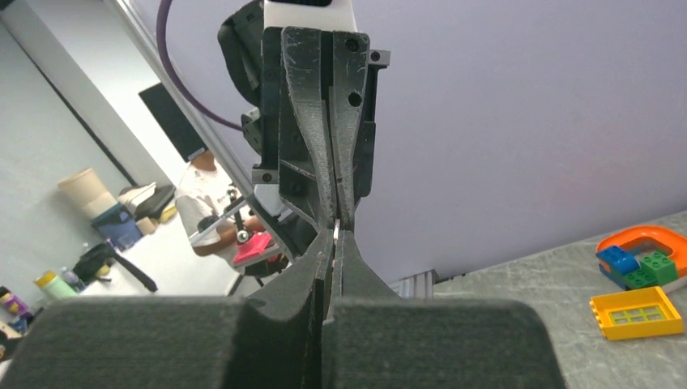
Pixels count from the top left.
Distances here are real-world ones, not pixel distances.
The segment joining the spot at 506,286 and the spot at 39,47 has a length of 3.637 meters.
Seen from the camera, the spot at 417,255 lies at a depth of 0.885 meters.
Seen from the camera, the spot at 458,27 lies at a depth of 0.646 meters.
Looking through the camera, the spot at 664,365 is about 0.495 meters away.
Along the camera's viewing axis, the spot at 506,286 is 0.752 meters out.
